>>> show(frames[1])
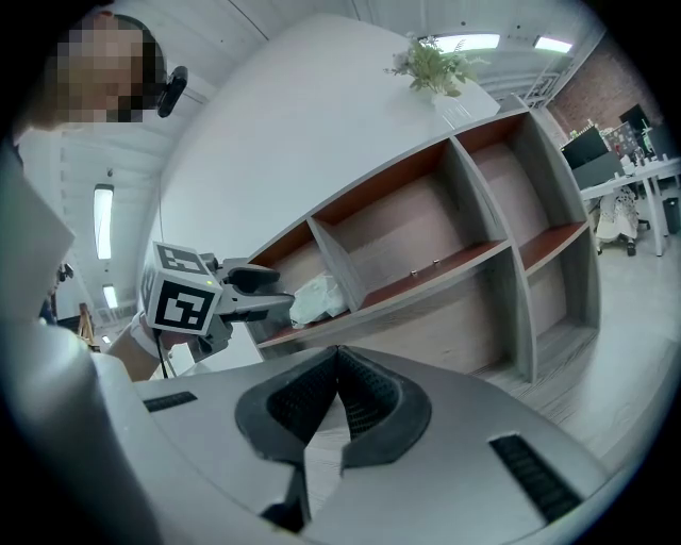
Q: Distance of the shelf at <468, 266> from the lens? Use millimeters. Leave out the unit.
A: 223
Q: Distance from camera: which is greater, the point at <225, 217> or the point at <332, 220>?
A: point at <225, 217>
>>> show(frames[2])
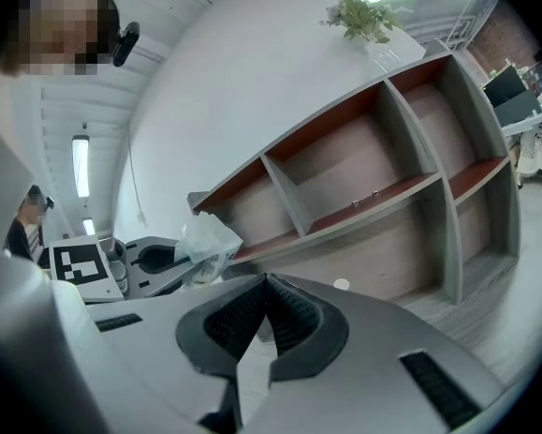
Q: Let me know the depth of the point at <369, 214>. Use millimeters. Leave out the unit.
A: 233
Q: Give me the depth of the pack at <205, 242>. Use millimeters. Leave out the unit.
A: 185
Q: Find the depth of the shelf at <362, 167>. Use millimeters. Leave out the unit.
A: 323
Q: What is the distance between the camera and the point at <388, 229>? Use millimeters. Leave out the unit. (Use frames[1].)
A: 382
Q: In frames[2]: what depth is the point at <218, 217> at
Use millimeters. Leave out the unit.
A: 532
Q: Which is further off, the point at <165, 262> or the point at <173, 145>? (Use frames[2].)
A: point at <173, 145>
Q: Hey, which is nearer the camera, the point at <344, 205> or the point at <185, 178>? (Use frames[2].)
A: point at <344, 205>
